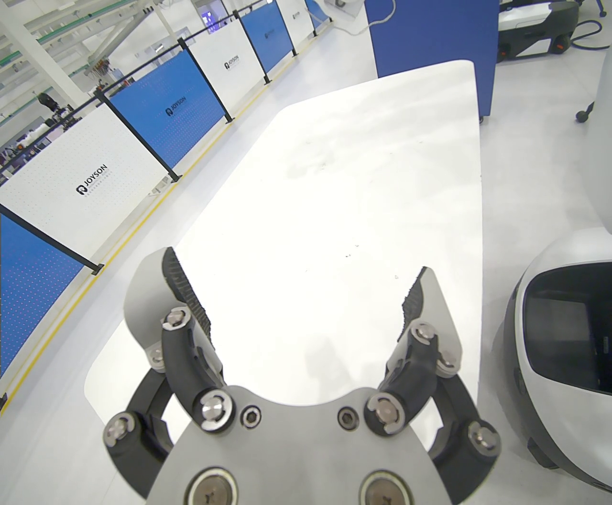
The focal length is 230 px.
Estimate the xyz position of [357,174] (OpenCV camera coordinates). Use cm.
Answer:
(11.4, -16.1, 43.5)

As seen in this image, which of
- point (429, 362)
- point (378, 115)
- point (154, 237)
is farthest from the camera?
point (154, 237)

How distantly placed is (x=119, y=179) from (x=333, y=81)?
2.901 meters

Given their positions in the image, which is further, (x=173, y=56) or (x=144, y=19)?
(x=144, y=19)

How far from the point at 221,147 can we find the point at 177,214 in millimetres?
1290

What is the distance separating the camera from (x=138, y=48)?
365.5 centimetres

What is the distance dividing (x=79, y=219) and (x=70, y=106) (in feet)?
4.123

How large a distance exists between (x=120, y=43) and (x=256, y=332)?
5.759m

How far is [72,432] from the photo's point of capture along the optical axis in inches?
49.28

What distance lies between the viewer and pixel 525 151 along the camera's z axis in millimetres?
1099

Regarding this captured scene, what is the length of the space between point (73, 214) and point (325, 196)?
2.948 metres

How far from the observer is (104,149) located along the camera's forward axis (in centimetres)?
234.3

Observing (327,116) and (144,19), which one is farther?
(144,19)

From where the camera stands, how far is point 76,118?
7.063ft

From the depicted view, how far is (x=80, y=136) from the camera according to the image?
2.137 m

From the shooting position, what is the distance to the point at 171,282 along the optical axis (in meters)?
0.096

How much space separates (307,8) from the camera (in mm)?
4233

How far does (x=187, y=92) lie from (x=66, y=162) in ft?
5.898

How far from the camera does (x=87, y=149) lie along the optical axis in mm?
2213

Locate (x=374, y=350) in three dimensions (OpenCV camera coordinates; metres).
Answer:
(0.083, 0.099, 0.246)

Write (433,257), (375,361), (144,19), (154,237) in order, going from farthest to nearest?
(144,19)
(154,237)
(433,257)
(375,361)

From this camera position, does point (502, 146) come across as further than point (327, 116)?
Yes

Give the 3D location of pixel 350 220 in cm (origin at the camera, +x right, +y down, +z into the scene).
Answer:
(8.5, -6.2, 37.3)
